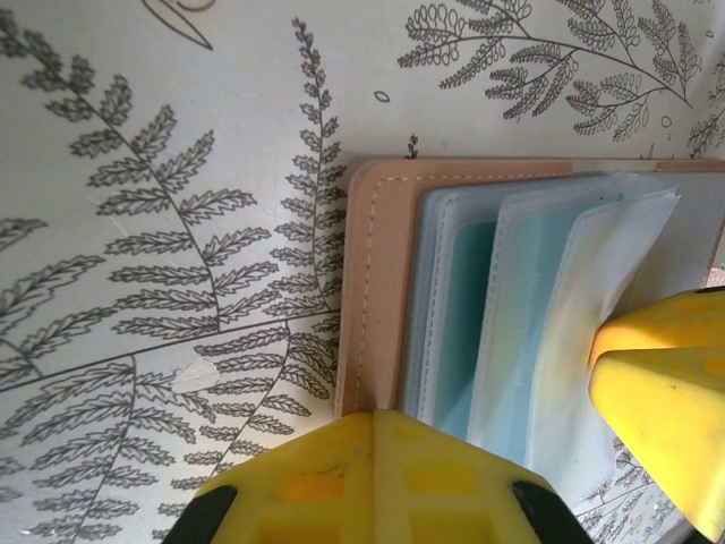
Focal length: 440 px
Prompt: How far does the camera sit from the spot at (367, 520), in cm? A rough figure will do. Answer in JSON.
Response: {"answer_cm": 6}

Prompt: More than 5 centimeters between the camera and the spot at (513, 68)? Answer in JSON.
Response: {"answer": true}

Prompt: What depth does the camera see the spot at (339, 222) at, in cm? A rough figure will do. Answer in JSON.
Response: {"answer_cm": 8}

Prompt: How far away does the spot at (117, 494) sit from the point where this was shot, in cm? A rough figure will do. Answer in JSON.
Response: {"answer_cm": 7}

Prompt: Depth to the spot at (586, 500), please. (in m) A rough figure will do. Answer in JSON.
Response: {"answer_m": 0.18}

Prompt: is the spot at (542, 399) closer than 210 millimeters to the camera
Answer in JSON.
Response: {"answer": true}

